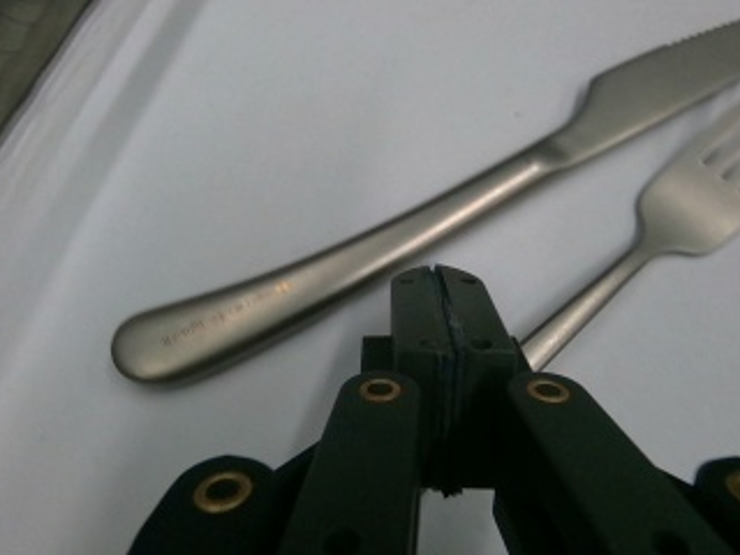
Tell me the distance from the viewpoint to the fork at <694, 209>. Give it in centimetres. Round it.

13 centimetres

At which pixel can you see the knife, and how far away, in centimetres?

<454, 220>, 12 centimetres

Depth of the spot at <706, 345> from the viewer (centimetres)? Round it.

11 centimetres

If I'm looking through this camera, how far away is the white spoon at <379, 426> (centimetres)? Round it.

no white spoon visible

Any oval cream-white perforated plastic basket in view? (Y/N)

N

